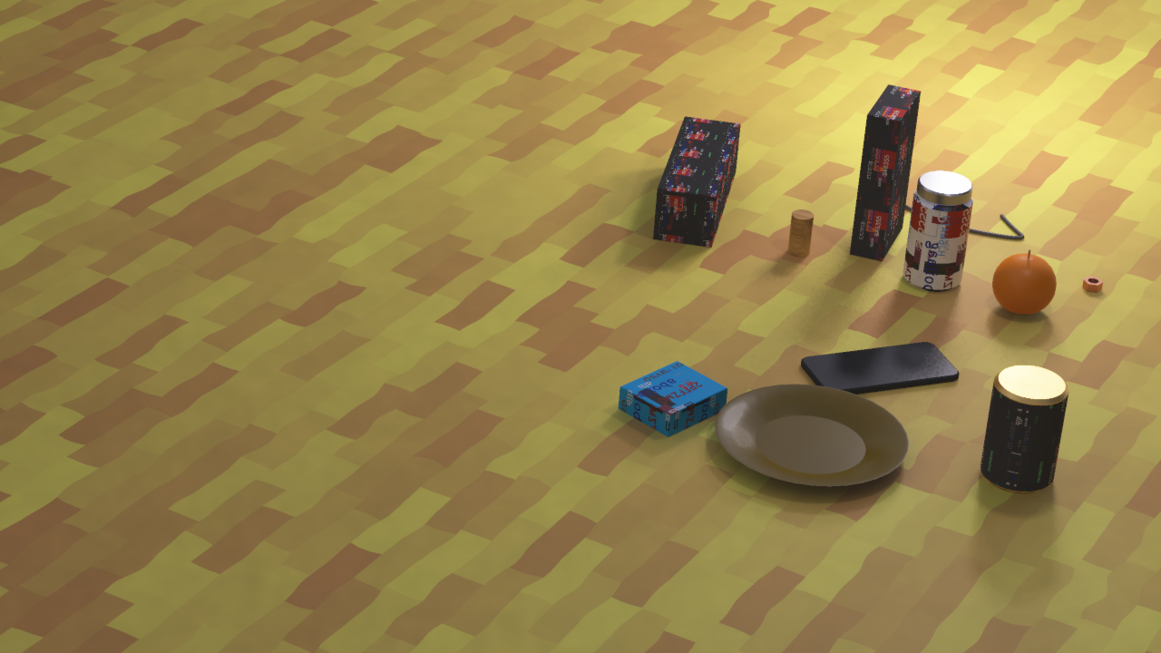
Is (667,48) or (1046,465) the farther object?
(667,48)

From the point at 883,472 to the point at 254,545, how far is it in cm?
62.9

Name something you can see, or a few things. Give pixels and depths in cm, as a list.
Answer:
- jar (938,231): 297.4 cm
- nut (1092,284): 303.5 cm

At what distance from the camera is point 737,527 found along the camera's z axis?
256.8cm

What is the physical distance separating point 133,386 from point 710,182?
0.739 metres

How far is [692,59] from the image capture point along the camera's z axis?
355.6 cm

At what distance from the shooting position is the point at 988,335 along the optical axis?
2.936 m

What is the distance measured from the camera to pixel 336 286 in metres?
2.943

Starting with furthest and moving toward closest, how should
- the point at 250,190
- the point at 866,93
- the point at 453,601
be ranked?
the point at 866,93, the point at 250,190, the point at 453,601

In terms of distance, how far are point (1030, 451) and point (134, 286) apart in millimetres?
993

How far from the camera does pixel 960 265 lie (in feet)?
9.868

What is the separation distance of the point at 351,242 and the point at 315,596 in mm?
700

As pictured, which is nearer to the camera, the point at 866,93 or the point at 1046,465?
the point at 1046,465

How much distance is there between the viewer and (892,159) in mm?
3012

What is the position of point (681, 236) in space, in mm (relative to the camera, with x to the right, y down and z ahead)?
(117, -105, 3079)

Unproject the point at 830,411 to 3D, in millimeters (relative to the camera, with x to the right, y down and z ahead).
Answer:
(259, 88, 2755)

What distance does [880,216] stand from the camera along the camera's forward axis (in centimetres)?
304.9

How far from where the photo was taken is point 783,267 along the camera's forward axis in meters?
3.048
